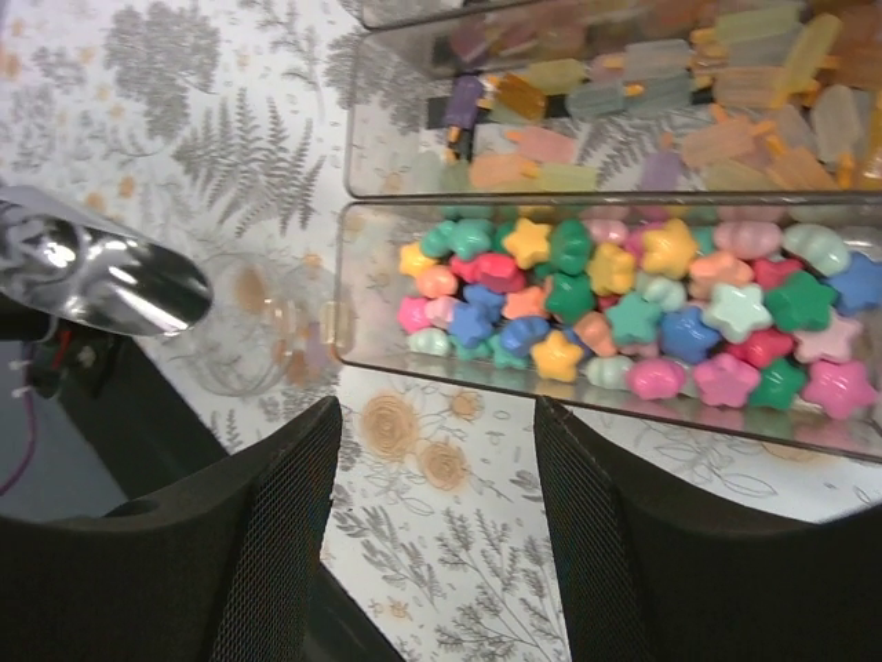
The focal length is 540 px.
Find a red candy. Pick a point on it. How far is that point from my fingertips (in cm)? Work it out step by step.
Where the fingertips would meet: pixel (436, 407), depth: about 14.9 cm
Red candy: pixel (764, 345), depth: about 20.8 cm
Forward = object depth - fingertip depth = 20.8 - 14.9 = 5.9 cm
Right of the fingertips: about 12.6 cm
Down from the fingertips: about -1.6 cm
Straight-line distance = sqrt(forward^2 + right^2 + down^2) = sqrt(5.9^2 + 12.6^2 + (-1.6)^2) = 14.0 cm
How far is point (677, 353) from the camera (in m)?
0.223
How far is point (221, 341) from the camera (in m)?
0.399
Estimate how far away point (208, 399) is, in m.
0.408
